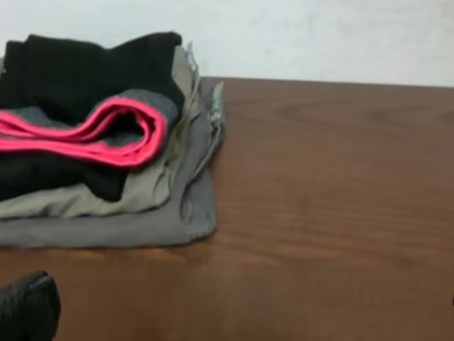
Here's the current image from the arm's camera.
Right or left: which way to slide the gripper toward the grey garment seen at column 180, row 221?
1. right 2. left
2. left
What is the forward (approach-axis) distance from the jaw tips to the black garment seen at column 64, row 74?
1. 312mm 2. 199mm
1. 312mm
What's the horizontal offset of the black garment seen at column 64, row 74 from the tool tip in this view?
1. right: 185mm 2. left: 185mm
2. left: 185mm
